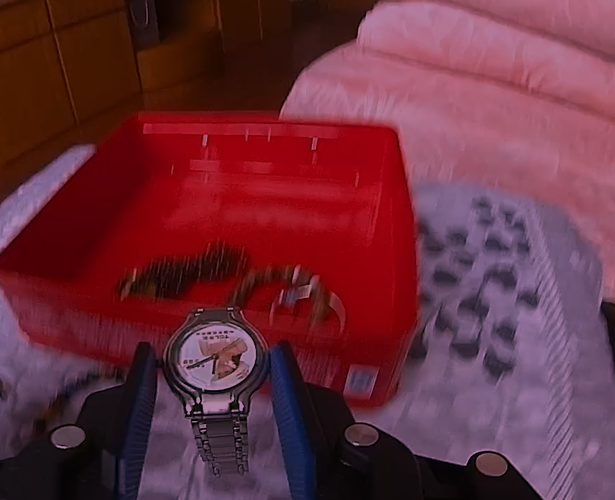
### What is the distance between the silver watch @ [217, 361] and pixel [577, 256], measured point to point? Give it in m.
0.350 metres.

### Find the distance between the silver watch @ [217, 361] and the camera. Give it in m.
0.117 metres.

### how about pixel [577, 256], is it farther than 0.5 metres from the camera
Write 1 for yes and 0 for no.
0

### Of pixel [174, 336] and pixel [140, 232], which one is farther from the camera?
Pixel [140, 232].

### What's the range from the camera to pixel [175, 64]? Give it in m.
1.882 metres.

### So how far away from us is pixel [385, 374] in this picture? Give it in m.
0.213 metres.

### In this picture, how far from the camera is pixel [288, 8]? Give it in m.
2.661 metres.

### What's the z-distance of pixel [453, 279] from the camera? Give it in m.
0.318 metres.

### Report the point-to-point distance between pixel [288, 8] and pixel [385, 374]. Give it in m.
2.970 metres.

